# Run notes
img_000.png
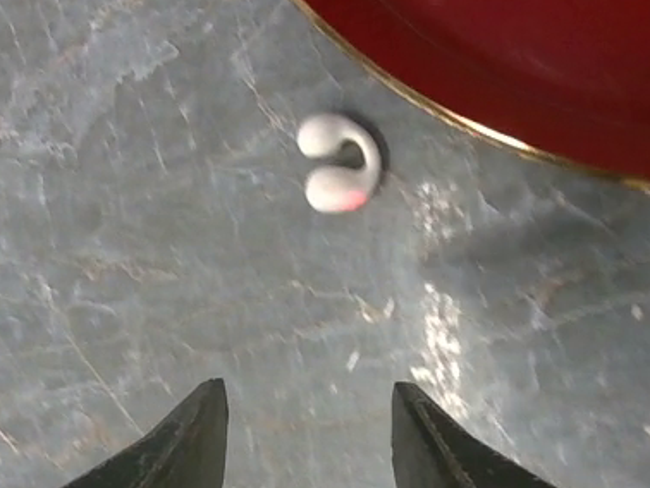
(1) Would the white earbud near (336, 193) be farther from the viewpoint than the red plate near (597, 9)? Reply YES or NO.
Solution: YES
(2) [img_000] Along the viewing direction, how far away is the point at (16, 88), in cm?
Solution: 25.8 centimetres
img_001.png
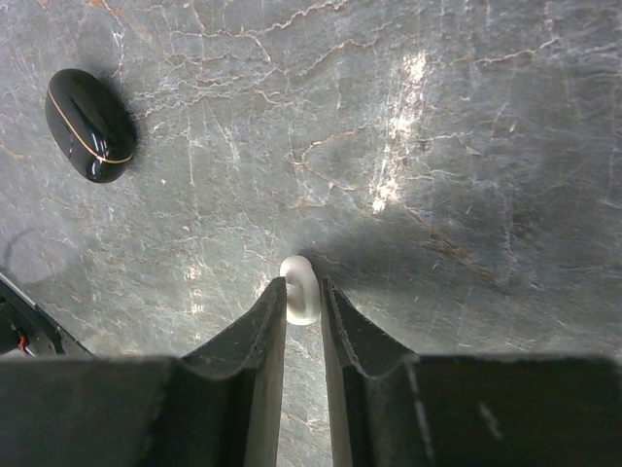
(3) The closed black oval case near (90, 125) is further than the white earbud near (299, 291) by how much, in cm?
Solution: 2.4 centimetres
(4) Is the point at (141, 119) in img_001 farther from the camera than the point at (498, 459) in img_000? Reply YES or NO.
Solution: YES
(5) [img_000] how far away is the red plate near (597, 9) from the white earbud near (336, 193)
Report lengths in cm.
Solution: 7.8 centimetres
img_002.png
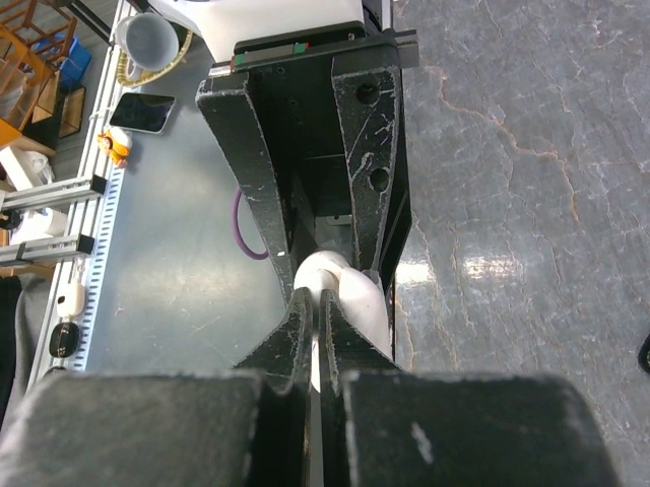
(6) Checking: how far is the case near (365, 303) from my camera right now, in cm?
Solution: 14.0 centimetres
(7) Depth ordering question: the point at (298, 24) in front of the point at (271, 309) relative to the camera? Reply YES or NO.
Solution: YES
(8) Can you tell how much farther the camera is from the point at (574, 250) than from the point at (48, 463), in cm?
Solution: 35.0 centimetres
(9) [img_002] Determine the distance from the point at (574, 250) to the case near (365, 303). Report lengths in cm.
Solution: 33.2 centimetres
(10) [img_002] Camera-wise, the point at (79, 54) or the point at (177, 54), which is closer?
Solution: The point at (177, 54)
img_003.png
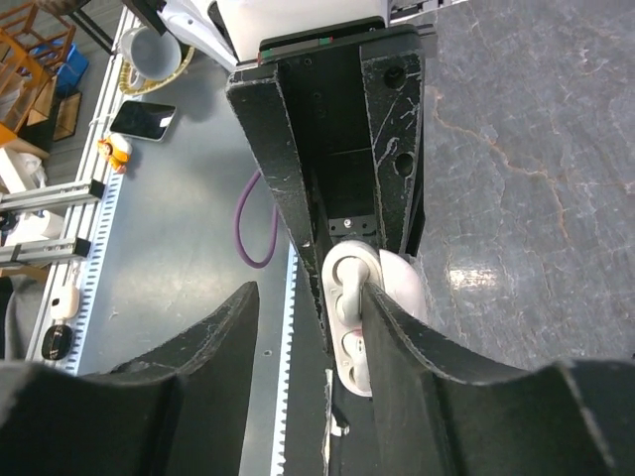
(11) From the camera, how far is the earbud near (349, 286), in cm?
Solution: 15.3 centimetres
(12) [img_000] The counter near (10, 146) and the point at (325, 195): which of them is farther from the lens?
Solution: The counter near (10, 146)
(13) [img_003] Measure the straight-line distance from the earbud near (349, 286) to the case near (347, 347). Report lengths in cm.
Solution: 2.7 centimetres
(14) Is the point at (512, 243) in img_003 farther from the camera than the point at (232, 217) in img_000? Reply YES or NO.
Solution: YES
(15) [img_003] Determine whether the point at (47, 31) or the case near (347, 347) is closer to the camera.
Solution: The case near (347, 347)
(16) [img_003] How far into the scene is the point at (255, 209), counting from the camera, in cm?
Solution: 54.8 centimetres
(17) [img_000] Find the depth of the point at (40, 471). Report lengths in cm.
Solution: 30.1 centimetres
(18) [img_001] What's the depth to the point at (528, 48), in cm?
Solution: 9.1 centimetres
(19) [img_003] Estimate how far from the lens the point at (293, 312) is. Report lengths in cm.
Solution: 47.6 centimetres
